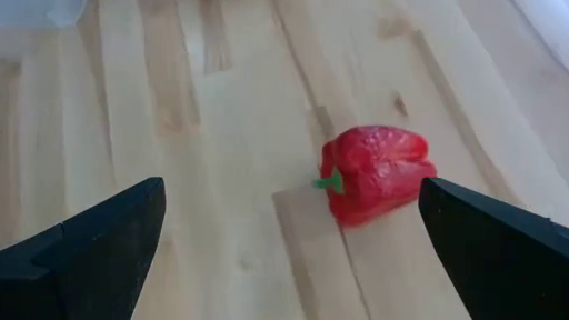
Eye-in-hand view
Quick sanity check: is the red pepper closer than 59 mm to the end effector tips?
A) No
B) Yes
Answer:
A)
